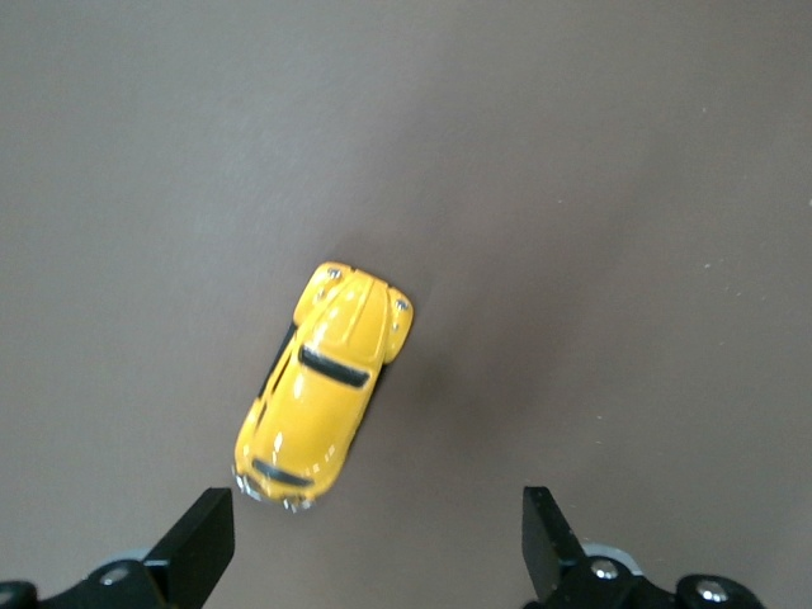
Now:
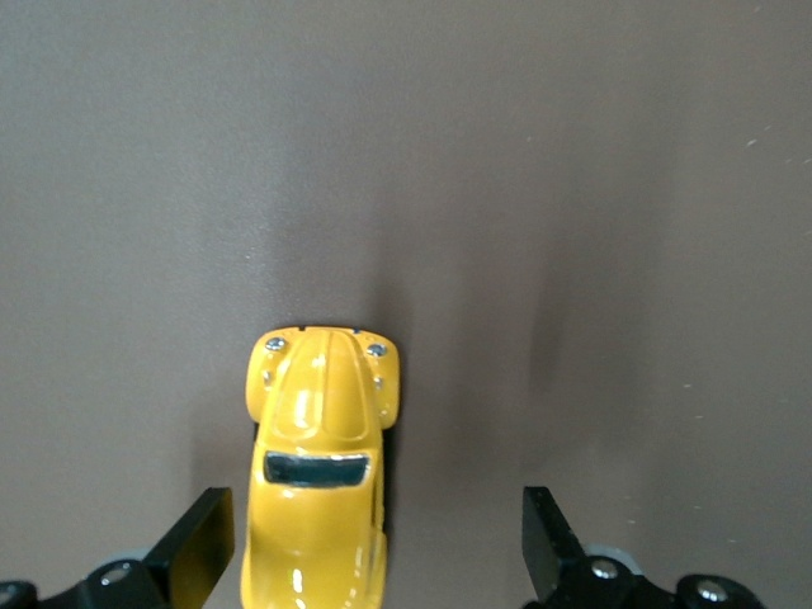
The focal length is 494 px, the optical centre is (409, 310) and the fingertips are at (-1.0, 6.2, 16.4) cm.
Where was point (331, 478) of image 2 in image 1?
[341, 379]
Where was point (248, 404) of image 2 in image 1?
[296, 310]
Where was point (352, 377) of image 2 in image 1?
[379, 316]
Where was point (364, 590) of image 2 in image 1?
[326, 471]
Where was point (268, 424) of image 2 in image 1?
[309, 327]
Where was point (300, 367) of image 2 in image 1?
[345, 296]
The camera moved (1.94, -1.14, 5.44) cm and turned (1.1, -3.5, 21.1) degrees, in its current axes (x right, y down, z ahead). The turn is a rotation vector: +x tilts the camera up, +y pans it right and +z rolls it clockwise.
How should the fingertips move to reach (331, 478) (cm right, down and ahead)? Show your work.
Same point in image 1: (341, 379)
Lens distortion: small
Without the rotation = (341, 379) rotated by (-1.1, 3.5, -21.1) degrees = (402, 402)
Parallax in y = 402 - 478 = -76 px
Pixels from centre = 402 - 310 = 92 px
Depth = (focal length * move down - pixels from centre * move ahead) / parallax = (494 * (-1.14) - 92 * 5.44) / (-76) = (-563.16 - 500.48) / (-76) = -1063.64 / (-76) = 14.0 cm
Right of the camera = (x - centre x) * depth / focal length = (331 - 409) * 14.0 / 494 = -2.2 cm
Down from the camera = (y - centre y) * depth / focal length = (478 - 310) * 14.0 / 494 = 4.8 cm
From the fingertips = (right, down, depth) - fingertips = (-2.2, 4.8, 14.0) - (-1.0, 6.2, 16.4) = (-1.2, -1.4, -2.4) cm
Would the fingertips close on that exact spot? maybe
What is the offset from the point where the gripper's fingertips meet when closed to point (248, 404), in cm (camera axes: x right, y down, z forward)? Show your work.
Same point in image 1: (296, 310)
Lens distortion: small
Without the rotation = (296, 310) rotated by (-1.1, 3.5, -21.1) degrees = (336, 354)
Parallax in x = 336 - 248 = 88 px
Pixels from centre = 336 - 409 = -73 px
Depth = (focal length * move right - pixels from centre * move ahead) / parallax = (494 * 1.94 - (-73) * 5.44) / 88 = (958.36 - (-397.12)) / 88 = 1355.48 / 88 = 15.4 cm
Right of the camera = (x - centre x) * depth / focal length = (248 - 409) * 15.4 / 494 = -5.0 cm
Down from the camera = (y - centre y) * depth / focal length = (404 - 310) * 15.4 / 494 = 2.9 cm
From the fingertips = (right, down, depth) - fingertips = (-5.0, 2.9, 15.4) - (-1.0, 6.2, 16.4) = (-4.0, -3.3, -1.0) cm
Would the fingertips close on that exact spot? no
